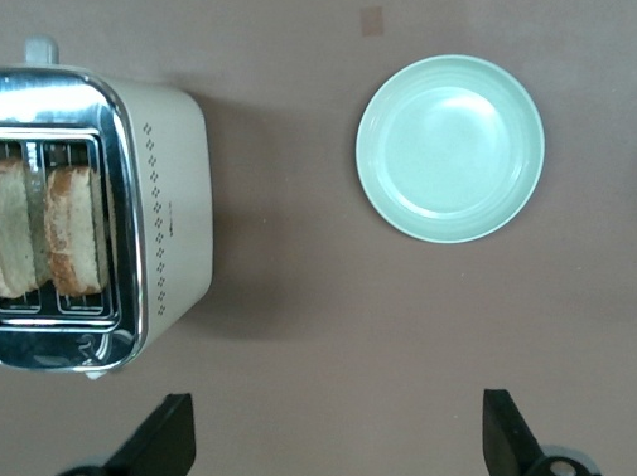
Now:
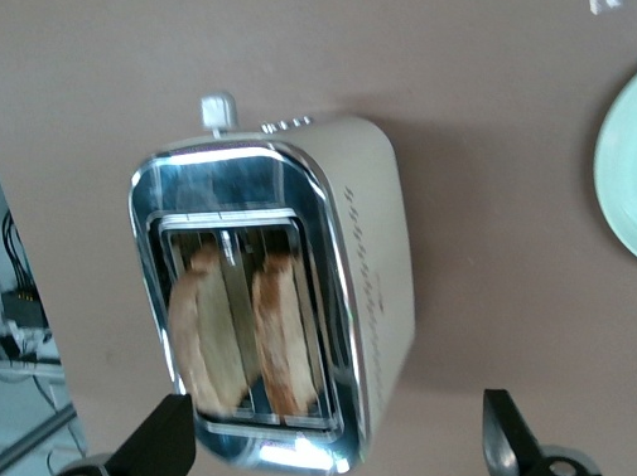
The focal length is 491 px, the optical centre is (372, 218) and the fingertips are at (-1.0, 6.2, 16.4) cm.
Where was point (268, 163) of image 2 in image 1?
[76, 88]
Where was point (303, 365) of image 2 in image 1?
[89, 257]
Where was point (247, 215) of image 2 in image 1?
[53, 130]
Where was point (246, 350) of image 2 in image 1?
[39, 252]
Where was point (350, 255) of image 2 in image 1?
[141, 173]
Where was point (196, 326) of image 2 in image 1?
out of view
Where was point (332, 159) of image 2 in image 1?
[138, 102]
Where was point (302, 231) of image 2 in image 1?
[100, 146]
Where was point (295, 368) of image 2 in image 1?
[80, 253]
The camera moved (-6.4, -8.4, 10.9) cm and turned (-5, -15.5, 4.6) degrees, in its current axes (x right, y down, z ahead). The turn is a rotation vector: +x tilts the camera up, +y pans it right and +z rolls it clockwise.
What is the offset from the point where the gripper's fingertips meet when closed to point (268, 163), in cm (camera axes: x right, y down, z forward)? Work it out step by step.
In image 1: (76, 88)
Lens distortion: small
Without the rotation = (76, 88) rotated by (5, 15.5, -4.6) degrees = (221, 76)
Shift in y = 76 - 163 = -87 px
Pixels from centre = 76 - 218 = -142 px
Depth = (focal length * move down - pixels from centre * move ahead) / shift = (491 * (-8.4) - (-142) * 10.9) / (-87) = (-4124.4 - (-1547.8)) / (-87) = -2576.6 / (-87) = 29.6 cm
Right of the camera = (x - centre x) * depth / focal length = (268 - 372) * 29.6 / 491 = -6.3 cm
Down from the camera = (y - centre y) * depth / focal length = (163 - 218) * 29.6 / 491 = -3.3 cm
Offset = (right, down, depth) - fingertips = (-6.3, -3.3, 29.6) - (-1.0, 6.2, 16.4) = (-5.3, -9.5, 13.2) cm
Between the fingers? no
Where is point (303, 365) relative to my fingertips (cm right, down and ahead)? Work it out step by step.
In image 1: (89, 257)
Lens distortion: small
Without the rotation = (89, 257) rotated by (5, 15.5, -4.6) degrees = (248, 227)
Shift in y = 227 - 365 = -138 px
Pixels from centre = 227 - 218 = 9 px
Depth = (focal length * move down - pixels from centre * move ahead) / shift = (491 * (-8.4) - 9 * 10.9) / (-138) = (-4124.4 - 98.1) / (-138) = -4222.5 / (-138) = 30.6 cm
Right of the camera = (x - centre x) * depth / focal length = (303 - 372) * 30.6 / 491 = -4.3 cm
Down from the camera = (y - centre y) * depth / focal length = (365 - 218) * 30.6 / 491 = 9.2 cm
Offset = (right, down, depth) - fingertips = (-4.3, 9.2, 30.6) - (-1.0, 6.2, 16.4) = (-3.3, 3.0, 14.2) cm
Between the fingers? no
